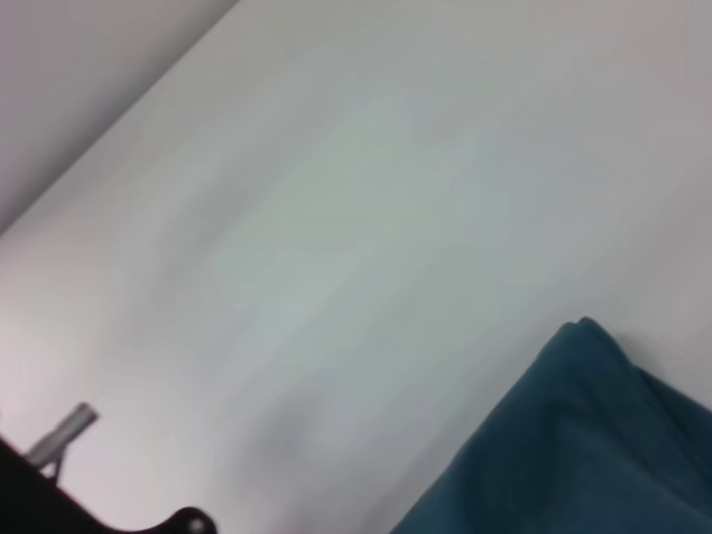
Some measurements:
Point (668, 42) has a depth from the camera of 14in.
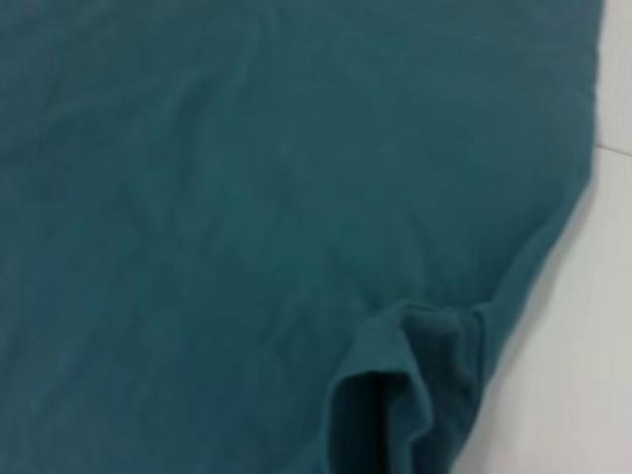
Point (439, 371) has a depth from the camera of 9in.
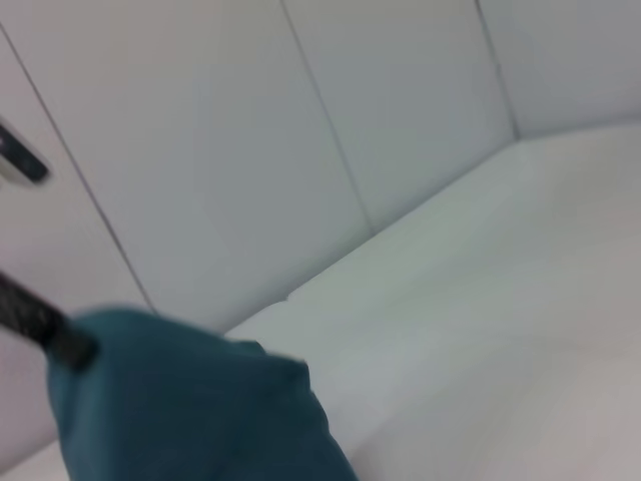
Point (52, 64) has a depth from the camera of 29in.
